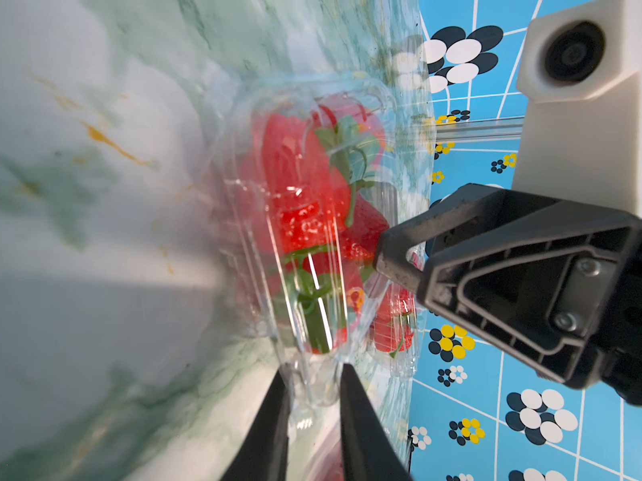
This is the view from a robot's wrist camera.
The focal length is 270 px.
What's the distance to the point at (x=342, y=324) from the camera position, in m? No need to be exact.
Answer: 0.11 m
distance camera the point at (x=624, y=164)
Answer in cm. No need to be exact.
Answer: 11 cm
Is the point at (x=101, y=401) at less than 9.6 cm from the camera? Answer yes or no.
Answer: Yes
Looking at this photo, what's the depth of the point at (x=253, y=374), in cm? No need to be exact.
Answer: 12 cm
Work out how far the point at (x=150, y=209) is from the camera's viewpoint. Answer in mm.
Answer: 72 mm
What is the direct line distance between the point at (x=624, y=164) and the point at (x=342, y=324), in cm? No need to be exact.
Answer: 13 cm
